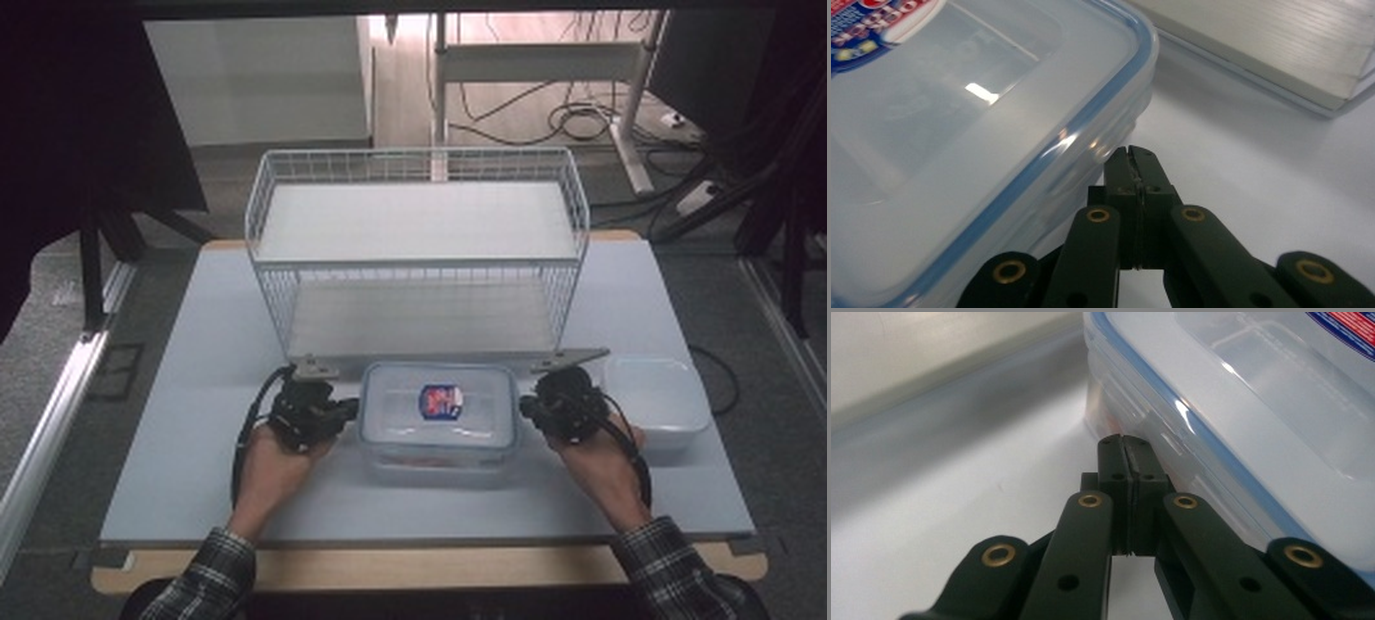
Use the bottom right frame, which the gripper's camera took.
**How far is the point at <1197, 533> to the point at <1106, 455>?
A: 4.6 cm
B: 2.6 cm**
A

**Out of the point at <1106, 455> and the point at <847, 380>, which is closer in?
A: the point at <1106, 455>
B: the point at <847, 380>**
A

**Estimate, in the real 3D scene, the distance from the point at <847, 380> to the point at <1085, 388>.
A: 21.7 cm
B: 11.3 cm**
B

**From the camera, how far is the point at <1197, 533>?
A: 3.3 cm
B: 6.6 cm
C: 9.2 cm
D: 4.7 cm**
B

**I want to know how far the point at <1013, 380> is from the camera.
A: 67.1 cm
B: 15.8 cm
C: 7.7 cm
D: 32.6 cm**
B

**Depth estimate for the point at <1027, 409>, please.
A: 7.3 cm
B: 15.2 cm
C: 3.5 cm
D: 31.6 cm**
B

